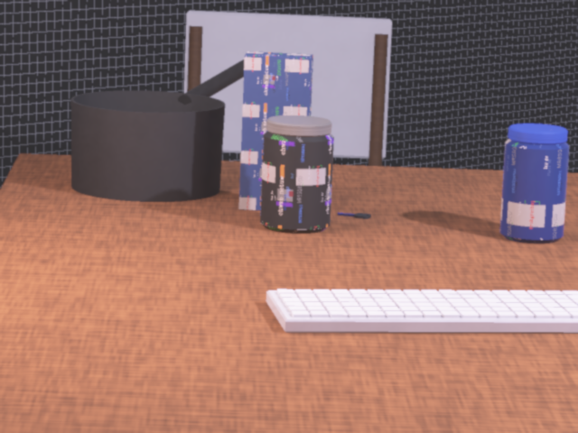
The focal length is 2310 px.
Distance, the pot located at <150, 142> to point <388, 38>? 1.87 metres
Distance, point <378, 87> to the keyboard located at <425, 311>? 2.45 metres
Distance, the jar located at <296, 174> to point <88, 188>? 0.34 metres
